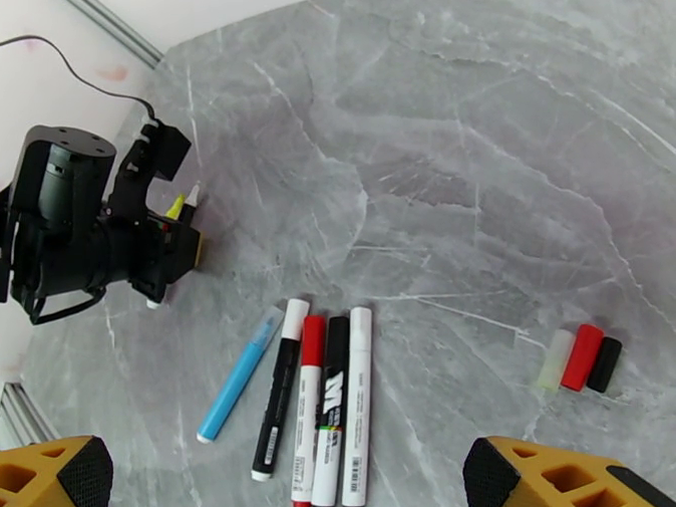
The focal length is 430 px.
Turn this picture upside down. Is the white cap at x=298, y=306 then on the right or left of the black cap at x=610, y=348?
Right

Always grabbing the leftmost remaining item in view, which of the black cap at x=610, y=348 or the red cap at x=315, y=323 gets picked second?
The black cap

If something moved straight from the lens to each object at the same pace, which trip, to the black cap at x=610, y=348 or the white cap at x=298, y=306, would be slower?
The white cap

